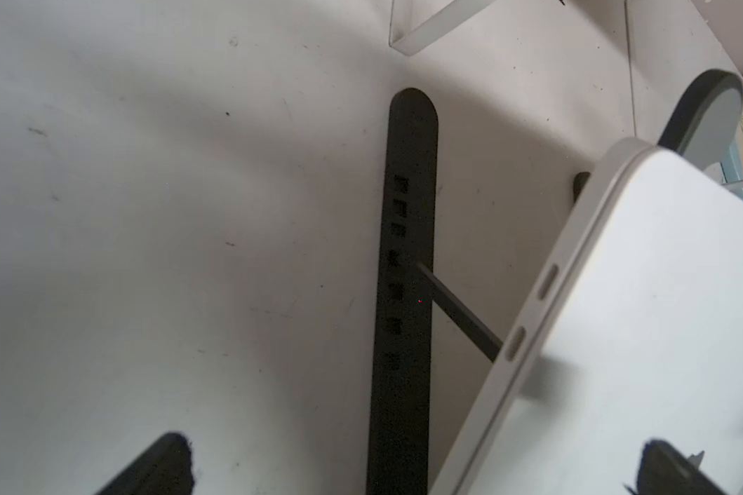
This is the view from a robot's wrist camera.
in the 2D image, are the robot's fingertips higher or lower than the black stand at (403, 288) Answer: lower
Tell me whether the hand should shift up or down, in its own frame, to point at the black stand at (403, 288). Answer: down
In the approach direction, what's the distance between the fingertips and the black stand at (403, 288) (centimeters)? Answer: 10.4
